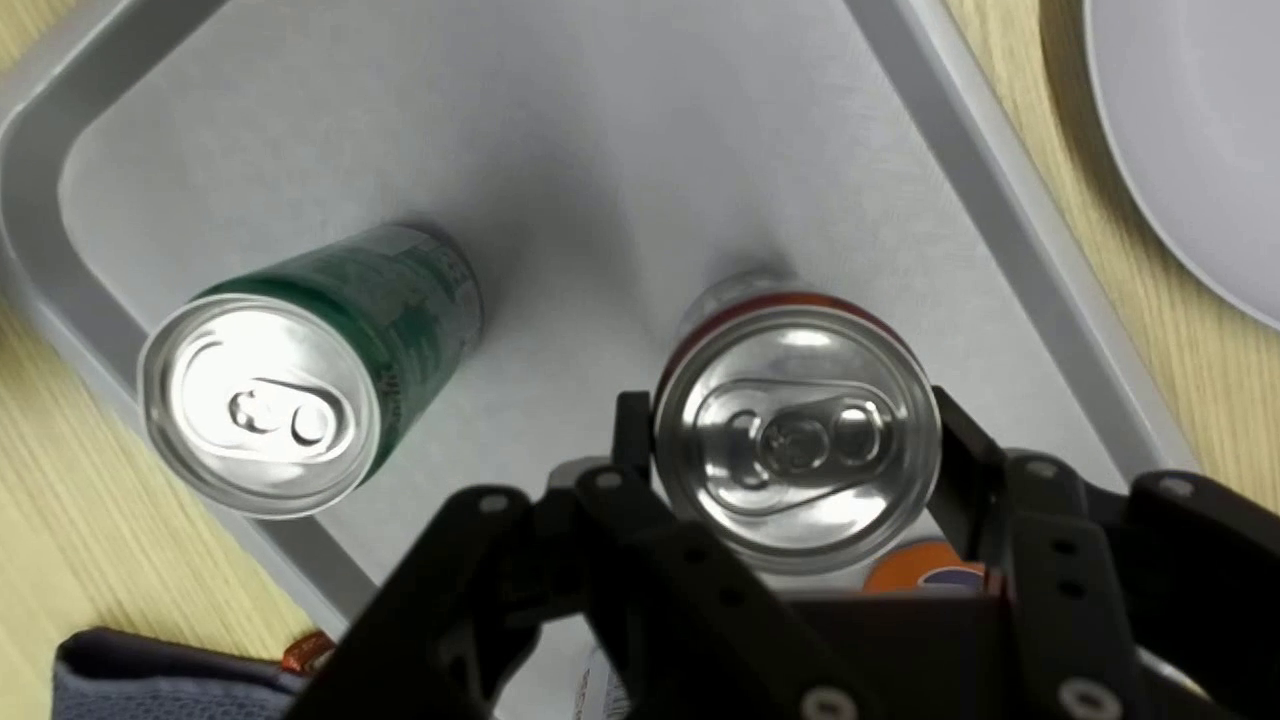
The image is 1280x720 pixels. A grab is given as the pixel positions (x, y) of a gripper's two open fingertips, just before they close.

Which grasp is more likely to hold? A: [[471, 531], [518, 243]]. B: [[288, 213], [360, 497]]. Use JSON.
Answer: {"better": "B", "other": "misses"}

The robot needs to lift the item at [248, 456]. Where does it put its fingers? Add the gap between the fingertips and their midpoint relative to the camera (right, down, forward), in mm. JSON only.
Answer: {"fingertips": [[222, 241], [415, 480]], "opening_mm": 77, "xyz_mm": [-84, 4, 190]}

